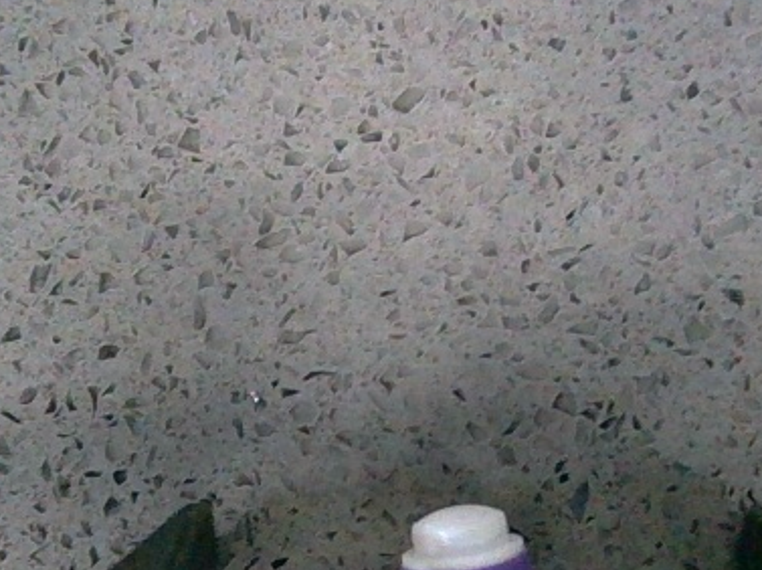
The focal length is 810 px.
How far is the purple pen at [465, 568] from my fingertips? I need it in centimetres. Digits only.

1

